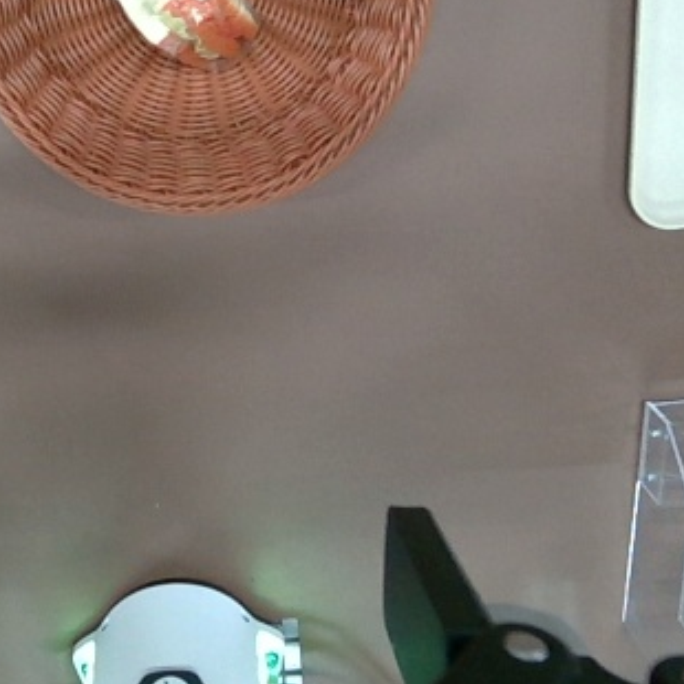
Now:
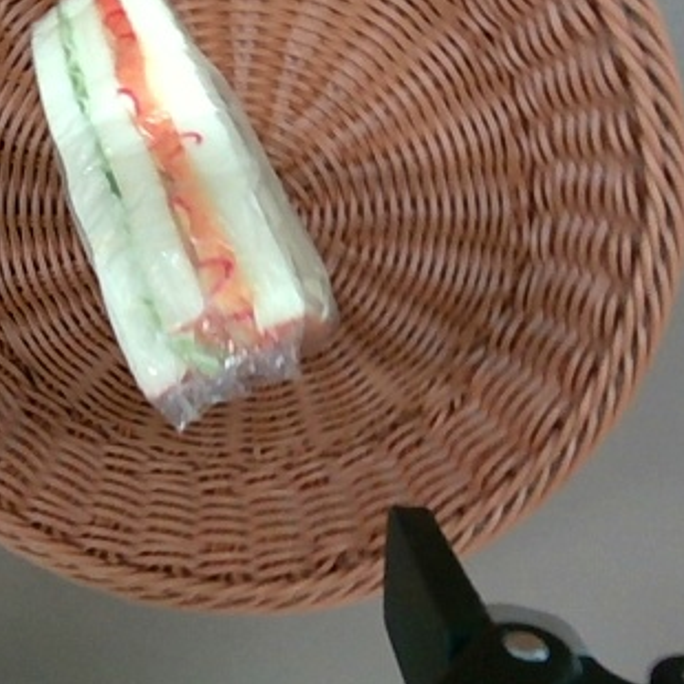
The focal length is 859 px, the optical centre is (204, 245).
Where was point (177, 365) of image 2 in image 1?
[165, 27]
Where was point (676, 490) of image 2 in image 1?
[497, 98]
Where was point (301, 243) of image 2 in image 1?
out of view
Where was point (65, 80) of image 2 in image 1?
out of view
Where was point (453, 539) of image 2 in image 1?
[351, 133]
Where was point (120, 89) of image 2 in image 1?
out of view
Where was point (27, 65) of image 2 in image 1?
out of view
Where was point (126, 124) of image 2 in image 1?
out of view
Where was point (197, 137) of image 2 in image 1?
out of view
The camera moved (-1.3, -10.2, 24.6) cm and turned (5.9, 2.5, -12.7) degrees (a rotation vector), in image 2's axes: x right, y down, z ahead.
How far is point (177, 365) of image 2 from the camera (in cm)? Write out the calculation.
Same point in image 1: (165, 27)
Lens distortion: small
Corrected for the turn = (165, 27) rotated by (-5.9, -2.5, 12.7) degrees = (167, 111)
Shift in y = 111 - 365 = -254 px
Pixels from centre = 111 - 245 = -134 px
Depth = (focal length × move down - pixels from centre × move ahead) / shift = (859 × (-10.2) - (-134) × 24.6) / (-254) = (-8761.8 - (-3296.4)) / (-254) = -5465.4 / (-254) = 21.5 cm
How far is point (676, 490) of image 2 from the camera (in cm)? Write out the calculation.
Same point in image 1: (497, 98)
Lens distortion: small
Corrected for the turn = (497, 98) rotated by (-5.9, -2.5, 12.7) degrees = (469, 251)
Shift in y = 251 - 490 = -239 px
Pixels from centre = 251 - 245 = 6 px
Depth = (focal length × move down - pixels from centre × move ahead) / shift = (859 × (-10.2) - 6 × 24.6) / (-239) = (-8761.8 - 147.6) / (-239) = -8909.4 / (-239) = 37.3 cm
